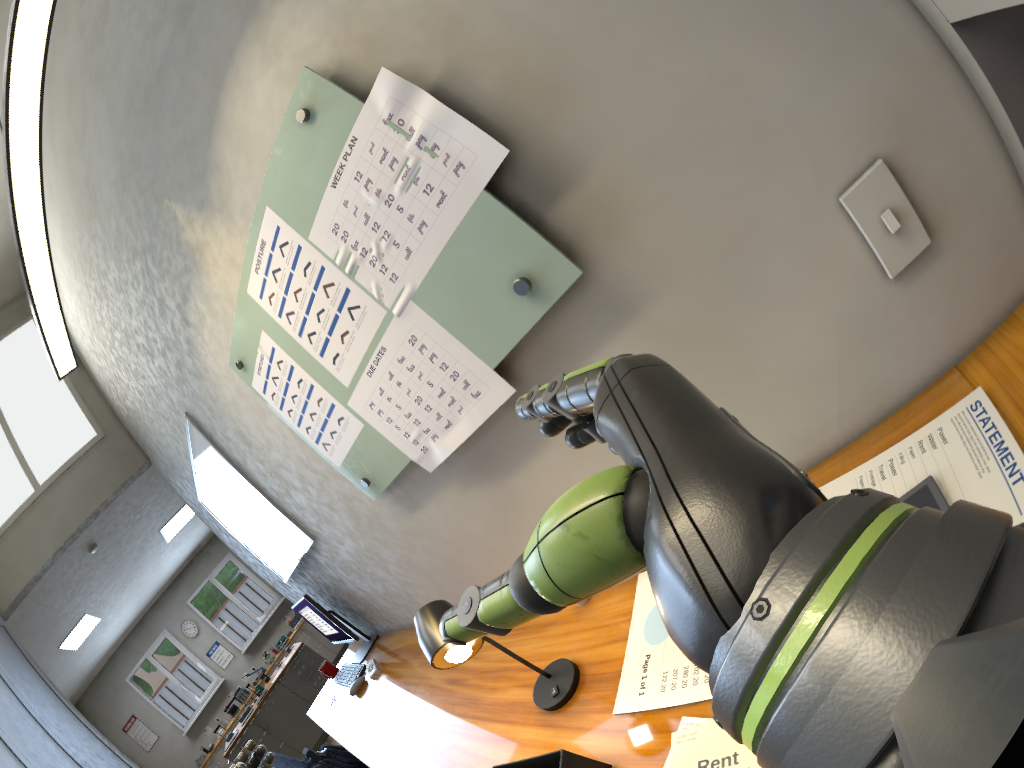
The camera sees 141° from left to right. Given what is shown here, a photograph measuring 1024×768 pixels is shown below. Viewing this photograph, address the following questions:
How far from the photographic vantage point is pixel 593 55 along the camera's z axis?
1.150 feet

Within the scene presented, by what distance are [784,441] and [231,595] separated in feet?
24.055

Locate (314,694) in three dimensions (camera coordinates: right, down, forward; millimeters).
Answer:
(-2105, 3309, 3199)

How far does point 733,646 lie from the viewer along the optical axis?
0.052 metres

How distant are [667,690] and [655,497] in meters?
0.563

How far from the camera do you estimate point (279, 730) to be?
2.719 m

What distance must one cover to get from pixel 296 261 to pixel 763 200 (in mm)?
686

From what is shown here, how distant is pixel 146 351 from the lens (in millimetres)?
1159

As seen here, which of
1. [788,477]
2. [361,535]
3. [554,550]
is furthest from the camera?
[361,535]

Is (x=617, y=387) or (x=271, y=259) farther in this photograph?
(x=271, y=259)

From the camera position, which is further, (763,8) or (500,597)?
(763,8)

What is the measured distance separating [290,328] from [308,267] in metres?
0.153

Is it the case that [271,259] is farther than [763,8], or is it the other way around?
[271,259]

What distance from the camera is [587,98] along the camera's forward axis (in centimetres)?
38.2

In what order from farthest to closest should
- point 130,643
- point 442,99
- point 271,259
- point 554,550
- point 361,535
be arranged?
point 130,643, point 361,535, point 271,259, point 442,99, point 554,550

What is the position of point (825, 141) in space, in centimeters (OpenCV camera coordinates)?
(34.2, -26.4, 30.6)

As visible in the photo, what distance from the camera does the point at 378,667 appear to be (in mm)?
1390

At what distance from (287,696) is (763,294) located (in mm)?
5010

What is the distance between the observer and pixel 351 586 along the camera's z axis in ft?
4.825

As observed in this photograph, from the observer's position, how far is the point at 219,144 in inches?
22.32

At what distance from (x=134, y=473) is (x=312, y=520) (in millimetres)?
2016

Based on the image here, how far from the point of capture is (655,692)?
450 millimetres

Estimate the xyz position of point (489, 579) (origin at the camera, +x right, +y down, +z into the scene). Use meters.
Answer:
(-0.059, 0.509, 0.998)
